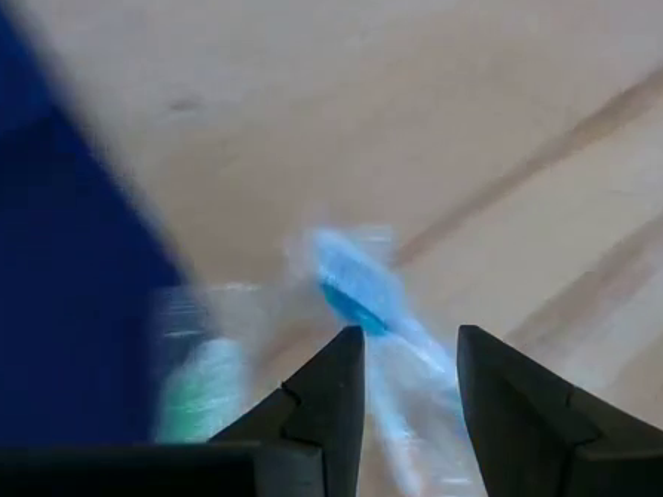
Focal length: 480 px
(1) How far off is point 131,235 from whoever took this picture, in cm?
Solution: About 11.7 centimetres.
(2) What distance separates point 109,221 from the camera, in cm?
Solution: About 11.5 centimetres.
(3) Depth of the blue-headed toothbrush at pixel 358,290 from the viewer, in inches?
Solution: About 5.3 inches.
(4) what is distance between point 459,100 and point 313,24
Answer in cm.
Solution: About 4.6 centimetres.
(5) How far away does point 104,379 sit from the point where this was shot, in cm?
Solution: About 11.9 centimetres.
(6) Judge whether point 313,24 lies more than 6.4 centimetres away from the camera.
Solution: Yes.
